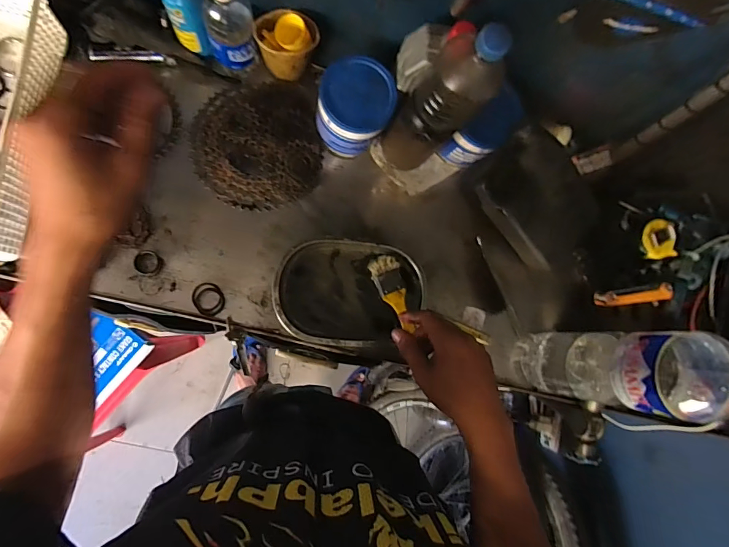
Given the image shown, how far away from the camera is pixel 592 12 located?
0.470m

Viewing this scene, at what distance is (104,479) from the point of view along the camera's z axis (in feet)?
4.036

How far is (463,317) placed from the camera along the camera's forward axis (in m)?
0.632

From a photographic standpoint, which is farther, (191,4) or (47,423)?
(191,4)

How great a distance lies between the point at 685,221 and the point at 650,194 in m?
0.082

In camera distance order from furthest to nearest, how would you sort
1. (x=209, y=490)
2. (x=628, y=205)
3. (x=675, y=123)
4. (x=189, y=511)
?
(x=628, y=205)
(x=675, y=123)
(x=209, y=490)
(x=189, y=511)

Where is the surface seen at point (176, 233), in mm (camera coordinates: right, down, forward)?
(-272, -57, 567)

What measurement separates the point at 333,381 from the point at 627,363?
1035mm

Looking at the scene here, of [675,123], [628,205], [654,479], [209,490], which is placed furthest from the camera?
[654,479]

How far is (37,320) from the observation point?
0.932ft

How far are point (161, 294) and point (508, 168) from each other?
0.517 meters

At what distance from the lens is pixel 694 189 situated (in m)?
0.645

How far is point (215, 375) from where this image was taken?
131.6cm

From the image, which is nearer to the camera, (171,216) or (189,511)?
(189,511)

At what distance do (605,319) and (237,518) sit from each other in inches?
23.09

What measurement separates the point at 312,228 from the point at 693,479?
87.0 centimetres

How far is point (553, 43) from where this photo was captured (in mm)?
518

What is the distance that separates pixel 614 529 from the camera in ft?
3.003

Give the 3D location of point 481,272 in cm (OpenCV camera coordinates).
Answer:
(18.3, 0.0, 64.7)

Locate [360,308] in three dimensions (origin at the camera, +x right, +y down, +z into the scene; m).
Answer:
(-0.007, 0.053, 0.598)

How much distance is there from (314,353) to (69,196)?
646 millimetres

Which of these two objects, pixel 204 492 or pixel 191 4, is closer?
pixel 204 492

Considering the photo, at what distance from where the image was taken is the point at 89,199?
26.8 cm
